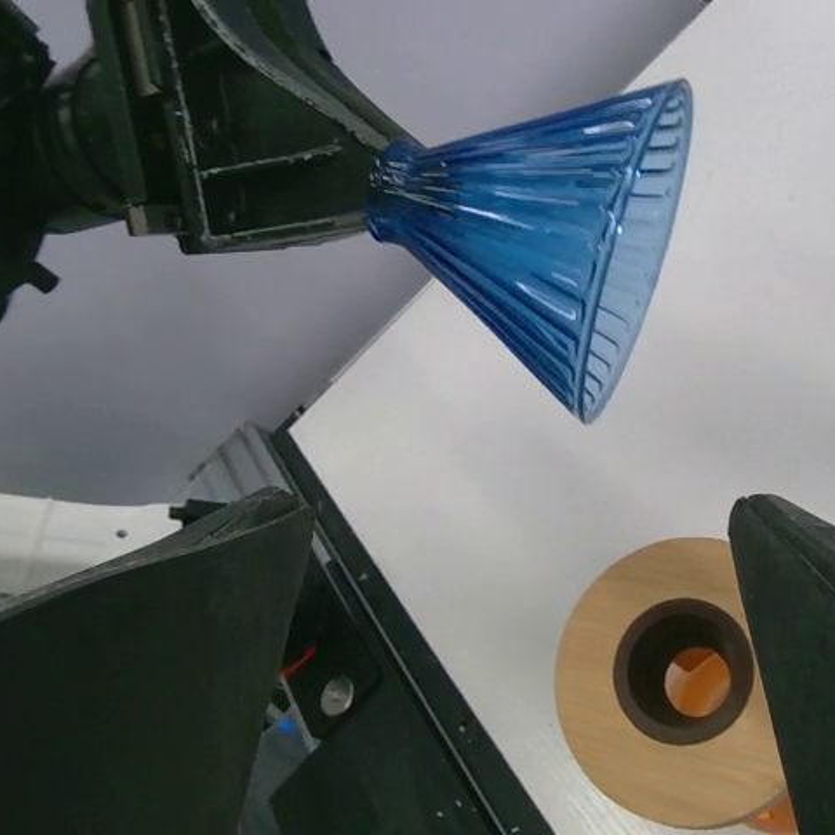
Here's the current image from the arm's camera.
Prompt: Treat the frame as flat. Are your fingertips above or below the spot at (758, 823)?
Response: Above.

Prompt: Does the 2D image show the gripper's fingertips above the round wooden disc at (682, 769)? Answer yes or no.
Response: Yes.

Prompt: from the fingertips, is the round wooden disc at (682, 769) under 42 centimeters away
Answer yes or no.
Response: Yes.

